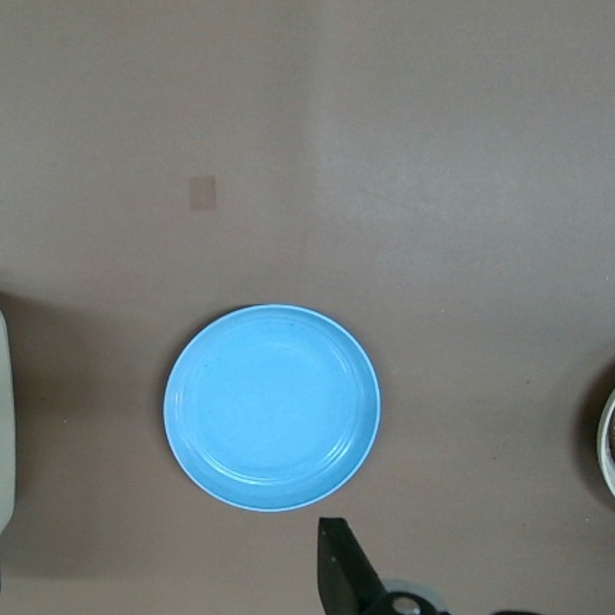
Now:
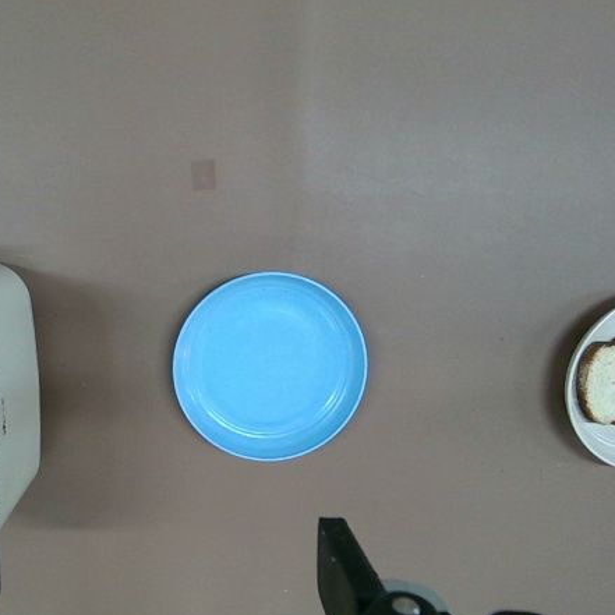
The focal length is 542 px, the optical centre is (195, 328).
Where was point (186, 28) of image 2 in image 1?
[187, 30]
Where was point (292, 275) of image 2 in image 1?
[299, 308]
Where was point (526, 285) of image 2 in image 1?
[557, 323]
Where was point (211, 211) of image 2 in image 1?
[210, 234]
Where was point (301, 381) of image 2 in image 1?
[307, 424]
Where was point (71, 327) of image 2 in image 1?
[52, 358]
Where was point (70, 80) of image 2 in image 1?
[56, 84]
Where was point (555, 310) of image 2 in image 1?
[589, 351]
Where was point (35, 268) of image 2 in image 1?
[13, 292]
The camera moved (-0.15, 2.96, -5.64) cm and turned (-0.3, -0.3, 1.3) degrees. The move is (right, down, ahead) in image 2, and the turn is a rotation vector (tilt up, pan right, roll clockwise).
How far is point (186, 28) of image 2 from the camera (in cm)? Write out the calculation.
In image 1: (187, 30)
Lens distortion: small
With the camera's turn undone = (187, 30) rotated by (0.3, 0.3, -1.3) degrees = (183, 27)
Disparity in x = 183 - 186 = -3 px, too small to triangulate
Depth by eye ≈ 51.5 cm
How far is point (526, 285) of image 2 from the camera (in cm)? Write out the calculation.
In image 1: (557, 323)
Lens distortion: small
With the camera's turn undone = (557, 323) rotated by (0.3, 0.3, -1.3) degrees = (561, 312)
Disparity in x = 561 - 526 = 35 px
Pixels from centre = 561 - 195 = 366 px
Depth = (focal length * move right - pixels from centre * move ahead) / disparity = (542 * (-0.15) - 366 * (-5.64)) / 35 = (-81.3 - (-2064.24)) / 35 = 1982.94 / 35 = 56.7 cm
